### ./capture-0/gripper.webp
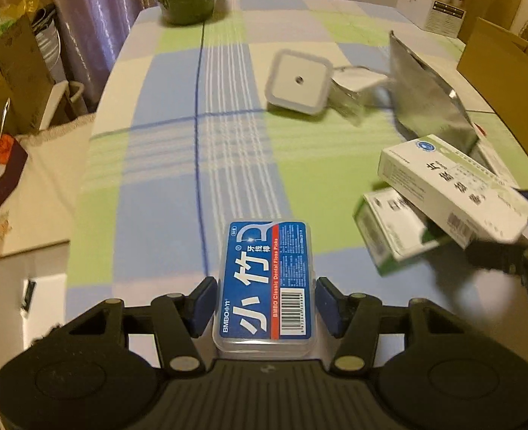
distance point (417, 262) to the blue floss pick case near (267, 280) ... 5.4 in
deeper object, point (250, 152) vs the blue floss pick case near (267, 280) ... point (250, 152)
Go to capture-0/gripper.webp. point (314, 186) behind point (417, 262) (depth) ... 1.5 in
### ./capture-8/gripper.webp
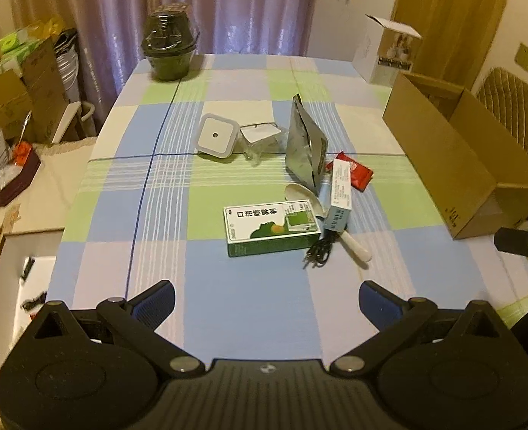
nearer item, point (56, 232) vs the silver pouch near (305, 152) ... the silver pouch near (305, 152)
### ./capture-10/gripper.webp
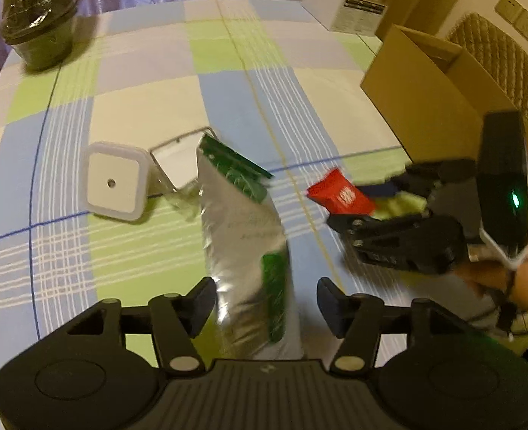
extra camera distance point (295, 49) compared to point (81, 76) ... 4.4 in
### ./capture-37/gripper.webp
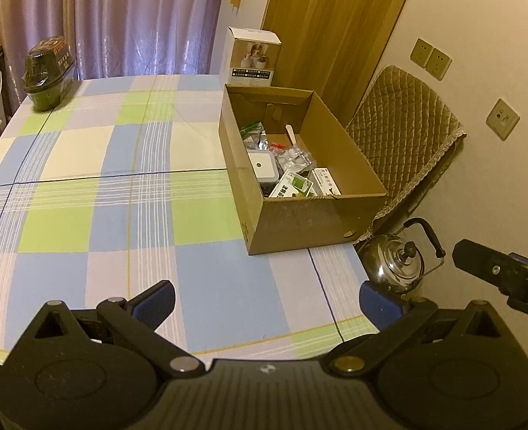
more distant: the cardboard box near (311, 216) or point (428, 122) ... point (428, 122)
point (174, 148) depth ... 22.8 in
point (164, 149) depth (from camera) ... 22.5 in
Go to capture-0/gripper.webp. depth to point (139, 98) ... 12.0 in
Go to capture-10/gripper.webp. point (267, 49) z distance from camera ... 16.0 in
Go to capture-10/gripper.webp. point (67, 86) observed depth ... 11.8 in
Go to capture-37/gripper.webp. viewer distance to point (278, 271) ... 17.5 in
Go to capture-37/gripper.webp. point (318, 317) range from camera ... 15.9 in
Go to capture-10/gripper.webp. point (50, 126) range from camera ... 10.5 in
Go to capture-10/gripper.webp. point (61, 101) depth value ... 11.3 in
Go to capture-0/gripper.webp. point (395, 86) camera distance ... 11.0 in
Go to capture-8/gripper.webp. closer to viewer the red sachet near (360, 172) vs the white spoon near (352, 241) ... the white spoon
